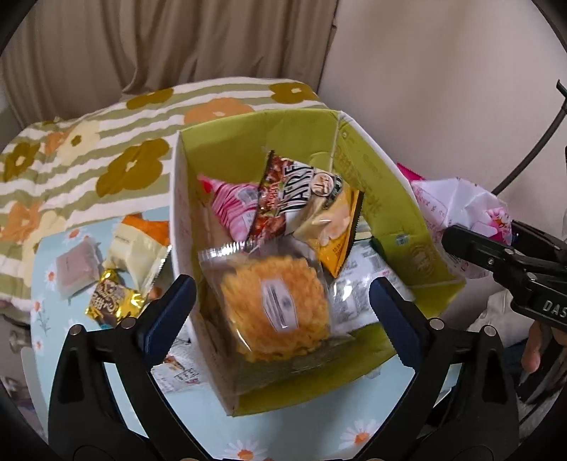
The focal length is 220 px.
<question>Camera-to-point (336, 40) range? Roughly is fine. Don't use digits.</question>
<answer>ninety-one centimetres</answer>
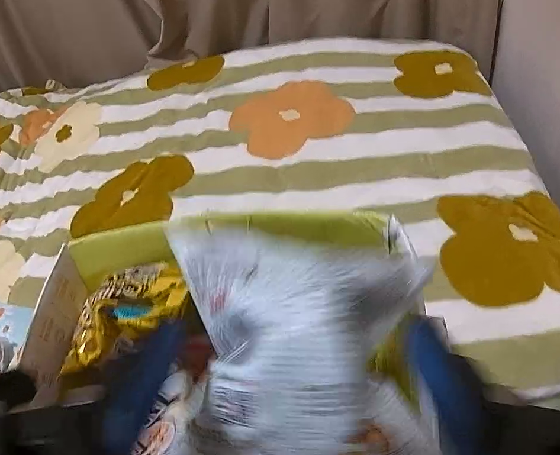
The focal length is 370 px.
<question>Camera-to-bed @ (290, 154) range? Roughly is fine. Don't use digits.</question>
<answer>seventy-four centimetres</answer>
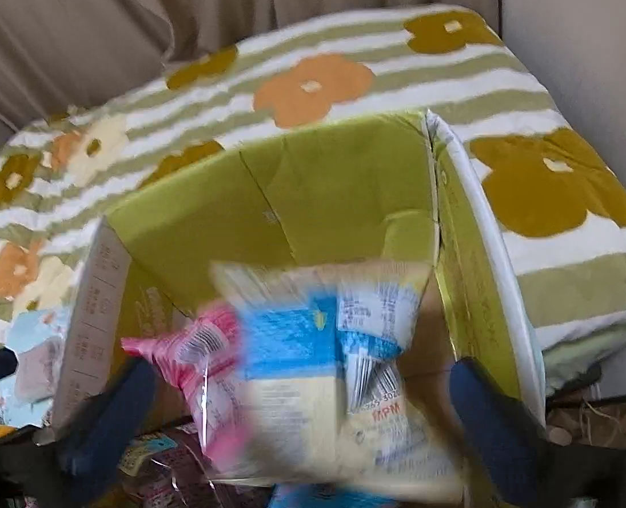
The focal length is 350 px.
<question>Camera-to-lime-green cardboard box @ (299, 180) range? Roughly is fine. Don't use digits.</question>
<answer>twenty-four centimetres</answer>
